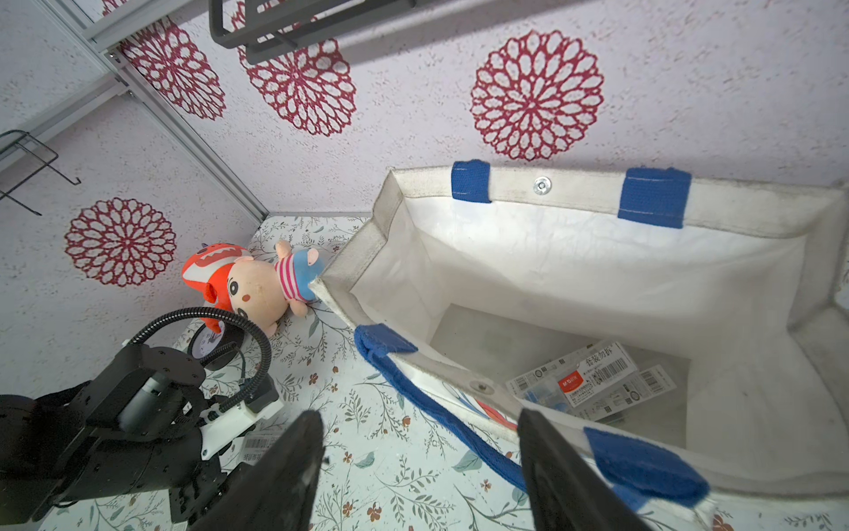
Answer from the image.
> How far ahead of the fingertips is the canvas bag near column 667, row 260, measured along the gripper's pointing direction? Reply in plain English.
The forward offset of the canvas bag near column 667, row 260 from the gripper's fingertips along the approach axis is 13.1 cm.
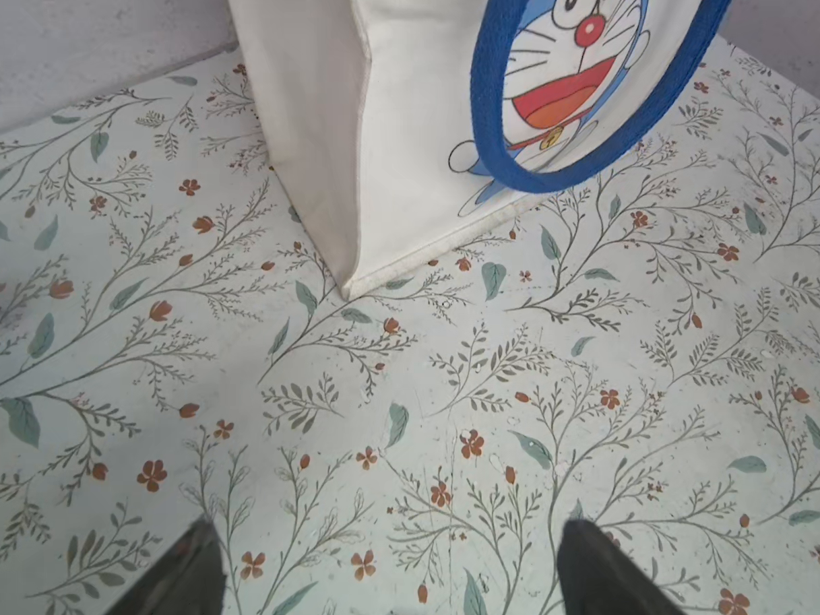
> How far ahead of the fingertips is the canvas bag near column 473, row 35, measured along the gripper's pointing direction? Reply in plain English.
The forward offset of the canvas bag near column 473, row 35 from the gripper's fingertips along the approach axis is 16.4 cm.
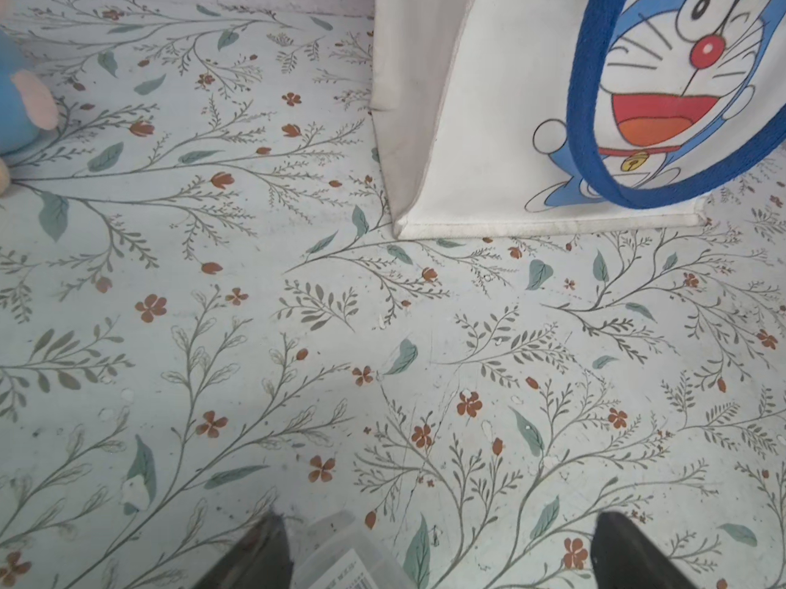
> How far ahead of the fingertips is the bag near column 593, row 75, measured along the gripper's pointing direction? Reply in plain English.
The forward offset of the bag near column 593, row 75 from the gripper's fingertips along the approach axis is 16.9 cm.
